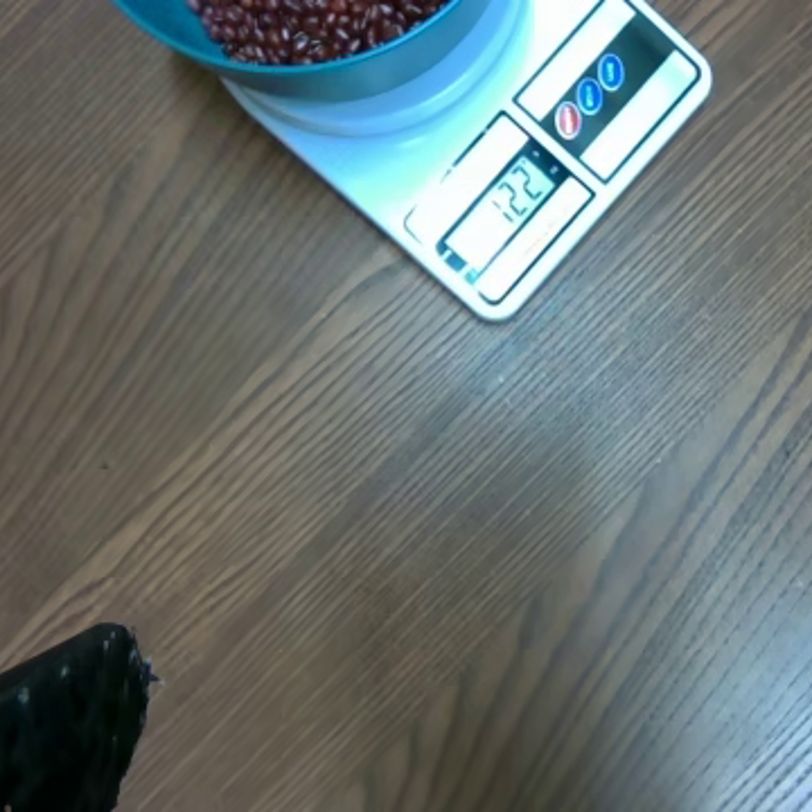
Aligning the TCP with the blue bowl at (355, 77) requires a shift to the left.
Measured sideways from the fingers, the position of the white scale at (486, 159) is 7 millimeters to the left.
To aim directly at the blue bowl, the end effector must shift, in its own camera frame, up.
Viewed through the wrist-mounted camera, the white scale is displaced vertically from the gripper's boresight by 29 millimeters up.
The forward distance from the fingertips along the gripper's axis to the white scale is 264 millimeters.
